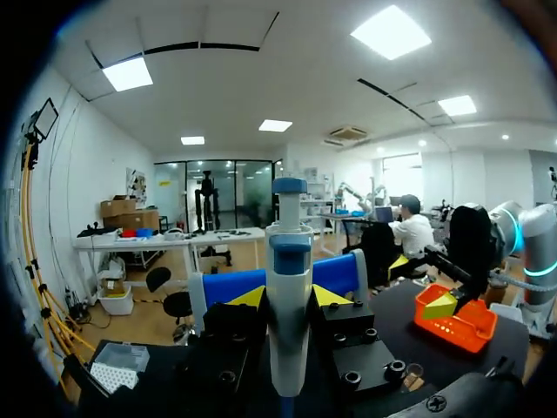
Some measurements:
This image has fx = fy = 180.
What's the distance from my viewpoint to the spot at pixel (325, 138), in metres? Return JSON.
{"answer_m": 4.290}
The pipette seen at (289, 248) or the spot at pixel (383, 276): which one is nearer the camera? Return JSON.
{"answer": "pipette seen at (289, 248)"}
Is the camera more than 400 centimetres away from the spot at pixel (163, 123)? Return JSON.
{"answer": false}
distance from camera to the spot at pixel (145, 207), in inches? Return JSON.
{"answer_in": 149.0}
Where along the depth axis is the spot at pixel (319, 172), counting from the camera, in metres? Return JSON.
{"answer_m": 5.044}
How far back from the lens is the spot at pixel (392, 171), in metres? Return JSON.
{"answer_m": 5.550}
